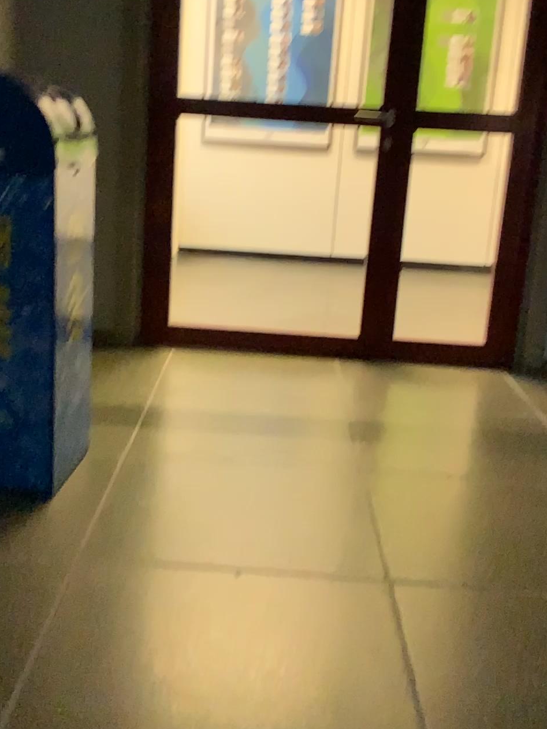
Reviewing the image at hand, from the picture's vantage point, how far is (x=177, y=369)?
12.6 ft

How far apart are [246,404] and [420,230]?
1.86 metres

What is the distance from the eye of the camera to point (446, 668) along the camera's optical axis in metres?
1.85

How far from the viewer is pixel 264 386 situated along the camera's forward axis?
3678 mm

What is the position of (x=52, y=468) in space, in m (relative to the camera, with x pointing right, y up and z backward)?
(-0.61, -0.29, -2.54)

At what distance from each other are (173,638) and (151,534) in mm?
492

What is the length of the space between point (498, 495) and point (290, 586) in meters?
0.90

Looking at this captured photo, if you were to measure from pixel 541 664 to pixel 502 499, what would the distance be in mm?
863

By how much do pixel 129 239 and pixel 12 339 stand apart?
176 centimetres

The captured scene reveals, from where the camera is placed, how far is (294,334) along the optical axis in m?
4.20

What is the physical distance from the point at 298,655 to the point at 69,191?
4.33 feet

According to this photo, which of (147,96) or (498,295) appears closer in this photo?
(147,96)

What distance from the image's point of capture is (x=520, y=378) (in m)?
4.01

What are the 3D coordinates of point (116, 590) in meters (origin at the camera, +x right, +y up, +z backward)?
(-0.35, -0.50, -2.06)

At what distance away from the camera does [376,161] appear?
3.94 m

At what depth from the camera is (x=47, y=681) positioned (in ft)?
5.62

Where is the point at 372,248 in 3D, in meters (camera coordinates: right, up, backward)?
(0.44, 0.51, -4.03)

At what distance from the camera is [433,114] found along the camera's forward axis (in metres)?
3.94

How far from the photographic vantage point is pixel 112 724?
1.61 metres
